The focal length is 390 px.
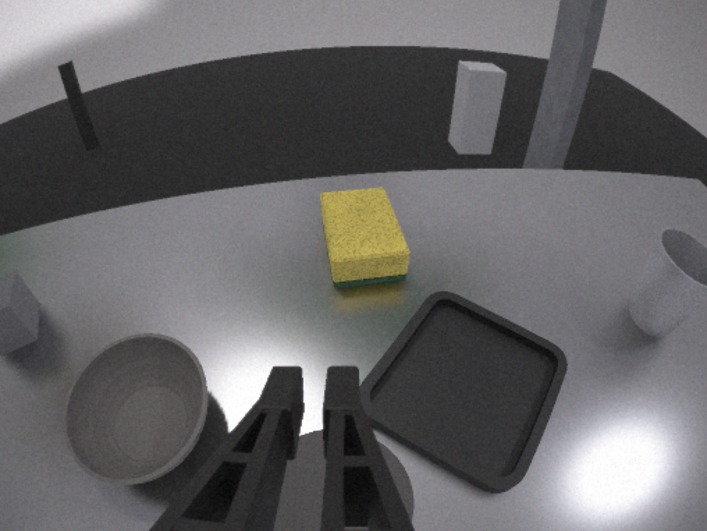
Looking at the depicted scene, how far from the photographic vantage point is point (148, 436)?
0.708 ft

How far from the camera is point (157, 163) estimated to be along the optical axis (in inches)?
81.28

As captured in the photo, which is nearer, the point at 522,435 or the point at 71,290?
the point at 522,435

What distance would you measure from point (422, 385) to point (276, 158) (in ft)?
6.412

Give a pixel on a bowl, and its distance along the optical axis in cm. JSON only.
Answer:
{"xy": [135, 409], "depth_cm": 23.0}

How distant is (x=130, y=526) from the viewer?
174mm

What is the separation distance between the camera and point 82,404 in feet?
0.684

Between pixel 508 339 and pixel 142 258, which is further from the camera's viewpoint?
pixel 142 258

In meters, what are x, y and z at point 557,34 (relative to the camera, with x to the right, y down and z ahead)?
(0.861, -0.995, 1.305)

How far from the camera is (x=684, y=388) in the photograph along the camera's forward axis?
236mm

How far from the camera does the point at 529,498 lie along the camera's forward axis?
0.192m

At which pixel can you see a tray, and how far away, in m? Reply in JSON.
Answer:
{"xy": [466, 390], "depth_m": 0.246}

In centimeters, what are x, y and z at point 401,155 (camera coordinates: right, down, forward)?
(25.9, -59.5, 204.4)

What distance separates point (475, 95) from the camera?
1825 mm

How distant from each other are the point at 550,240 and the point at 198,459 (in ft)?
1.204

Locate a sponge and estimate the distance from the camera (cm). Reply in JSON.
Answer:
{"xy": [362, 237], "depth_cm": 31.2}

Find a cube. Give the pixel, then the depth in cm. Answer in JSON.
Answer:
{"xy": [7, 314], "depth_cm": 24.0}

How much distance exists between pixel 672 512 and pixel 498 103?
206.7cm

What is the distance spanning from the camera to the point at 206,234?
36.7cm

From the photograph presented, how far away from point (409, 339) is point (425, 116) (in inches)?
96.94

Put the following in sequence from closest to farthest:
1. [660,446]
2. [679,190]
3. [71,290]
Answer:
[660,446]
[71,290]
[679,190]
